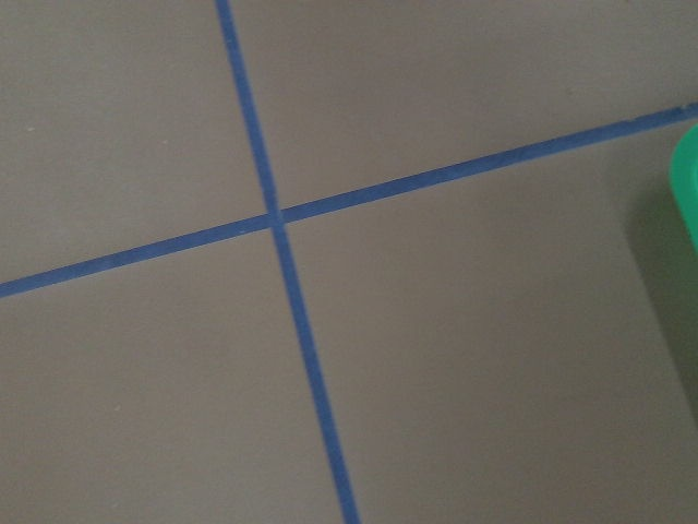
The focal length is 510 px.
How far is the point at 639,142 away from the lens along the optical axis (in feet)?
1.057

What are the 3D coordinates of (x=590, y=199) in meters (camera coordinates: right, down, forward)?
(0.154, -0.042, 0.323)

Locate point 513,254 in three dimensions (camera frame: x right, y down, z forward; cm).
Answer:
(10.5, -0.7, 32.7)

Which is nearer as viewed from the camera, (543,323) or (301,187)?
(543,323)

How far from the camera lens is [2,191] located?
1.257ft

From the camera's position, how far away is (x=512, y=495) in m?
0.311

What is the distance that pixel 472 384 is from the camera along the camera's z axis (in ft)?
1.055

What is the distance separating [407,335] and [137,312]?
0.620 ft

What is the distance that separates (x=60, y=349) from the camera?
0.362 m

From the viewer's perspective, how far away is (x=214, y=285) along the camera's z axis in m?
0.352

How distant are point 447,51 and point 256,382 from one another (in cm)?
25.8

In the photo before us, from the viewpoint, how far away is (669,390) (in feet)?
0.999

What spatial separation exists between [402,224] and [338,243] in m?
0.045

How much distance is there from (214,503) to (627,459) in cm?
26.2

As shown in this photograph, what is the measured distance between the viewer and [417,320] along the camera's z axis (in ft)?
1.085

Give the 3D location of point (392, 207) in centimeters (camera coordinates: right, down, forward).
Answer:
(2.9, -3.8, 34.1)

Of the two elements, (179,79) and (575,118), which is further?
(179,79)

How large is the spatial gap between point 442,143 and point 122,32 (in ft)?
0.836

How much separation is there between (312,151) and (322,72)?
57mm

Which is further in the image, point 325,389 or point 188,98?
point 188,98

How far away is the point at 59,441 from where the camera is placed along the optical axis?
355 mm
